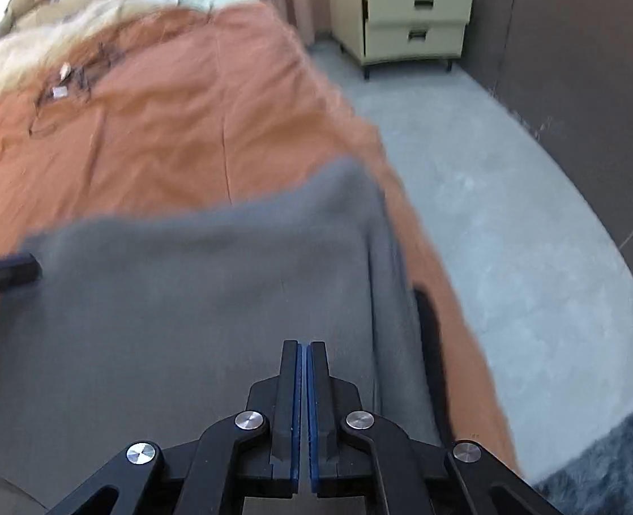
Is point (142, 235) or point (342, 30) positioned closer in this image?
point (142, 235)

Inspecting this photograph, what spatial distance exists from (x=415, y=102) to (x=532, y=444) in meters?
1.231

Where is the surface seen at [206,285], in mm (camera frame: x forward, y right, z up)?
(190, -60, -15)

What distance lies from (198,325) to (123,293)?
5.5 centimetres

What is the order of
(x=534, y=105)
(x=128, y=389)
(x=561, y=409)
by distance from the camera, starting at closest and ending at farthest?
(x=128, y=389) → (x=561, y=409) → (x=534, y=105)

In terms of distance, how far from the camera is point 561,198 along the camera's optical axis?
0.993 meters

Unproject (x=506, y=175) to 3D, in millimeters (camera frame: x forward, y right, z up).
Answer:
(1054, 636, 274)

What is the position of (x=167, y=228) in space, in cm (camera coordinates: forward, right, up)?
(20.7, -9.1, 1.8)

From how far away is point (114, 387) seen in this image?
0.162 metres

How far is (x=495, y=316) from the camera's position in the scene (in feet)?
2.619

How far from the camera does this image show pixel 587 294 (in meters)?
0.798

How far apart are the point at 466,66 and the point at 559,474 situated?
61.42 inches

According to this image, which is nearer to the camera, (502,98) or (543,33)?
(543,33)

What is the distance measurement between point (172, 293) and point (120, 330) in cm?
3.8

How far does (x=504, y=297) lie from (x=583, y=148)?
0.646 meters

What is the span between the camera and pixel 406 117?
4.063 ft

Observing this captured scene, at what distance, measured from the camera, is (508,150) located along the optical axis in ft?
3.682

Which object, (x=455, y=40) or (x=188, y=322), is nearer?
(x=188, y=322)

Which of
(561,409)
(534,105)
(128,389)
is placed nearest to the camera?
(128,389)

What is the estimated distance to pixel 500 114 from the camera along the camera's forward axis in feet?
4.089

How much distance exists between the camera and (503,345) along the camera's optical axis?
2.486 feet

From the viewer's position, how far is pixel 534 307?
797 millimetres

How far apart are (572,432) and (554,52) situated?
113.4 centimetres
